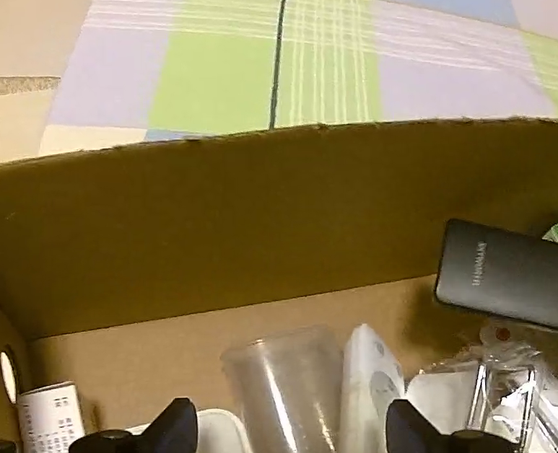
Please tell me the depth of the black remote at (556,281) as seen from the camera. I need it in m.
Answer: Roughly 0.194 m.
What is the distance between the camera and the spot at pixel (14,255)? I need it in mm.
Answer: 174 mm.
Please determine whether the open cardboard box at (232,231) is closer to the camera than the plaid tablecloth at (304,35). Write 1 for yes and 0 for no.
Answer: 1
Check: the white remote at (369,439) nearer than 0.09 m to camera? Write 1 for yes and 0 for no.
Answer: 0
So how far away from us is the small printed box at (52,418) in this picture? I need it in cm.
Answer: Roughly 18.5 cm from the viewpoint.
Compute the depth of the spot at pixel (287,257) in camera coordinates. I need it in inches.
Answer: Somewhere near 9.0 in.
